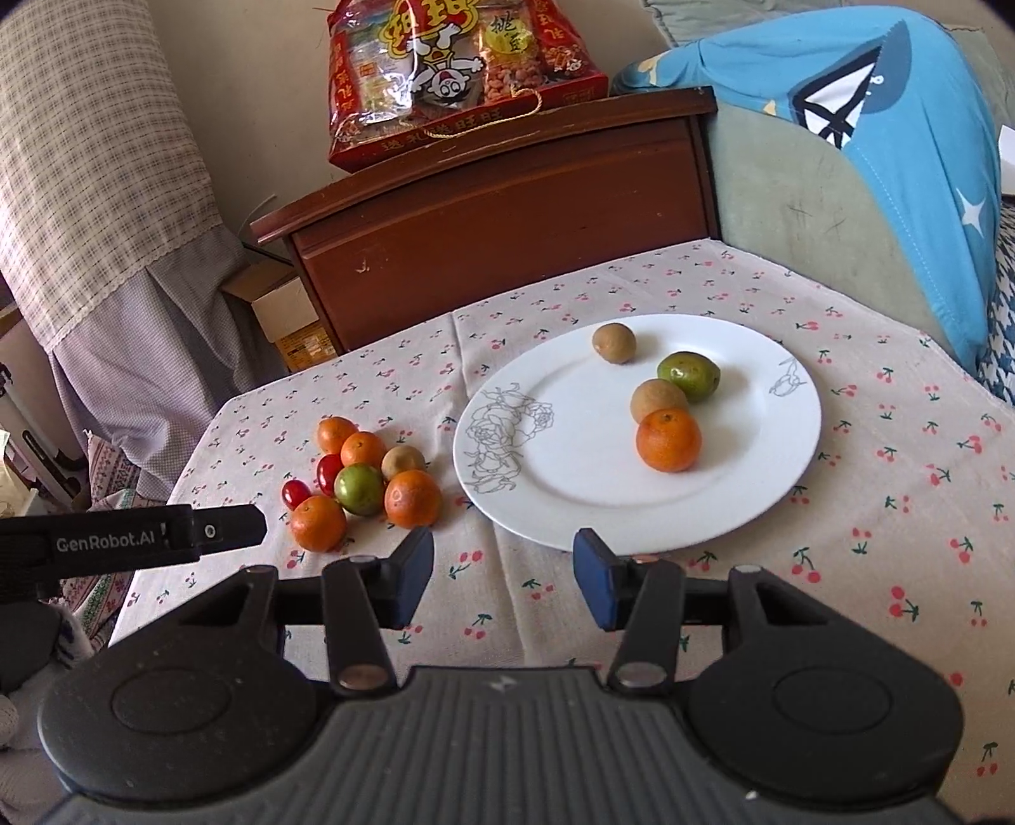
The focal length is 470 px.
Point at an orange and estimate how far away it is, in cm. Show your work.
Pixel: (667, 442)
Opposite edges: (668, 409), (668, 472)
Span in the image = 472 − 409 = 63 px
True span ≈ 2.9 cm
Distance = focal length × true span ÷ span in the image = 470 × 2.9 ÷ 63 = 21.6 cm
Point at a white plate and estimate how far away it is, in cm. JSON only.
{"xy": [547, 459], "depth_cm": 25.0}
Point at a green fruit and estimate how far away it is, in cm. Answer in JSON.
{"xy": [689, 370], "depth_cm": 23.7}
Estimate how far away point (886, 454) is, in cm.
17.6
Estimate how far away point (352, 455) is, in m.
0.281
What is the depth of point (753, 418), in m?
0.223
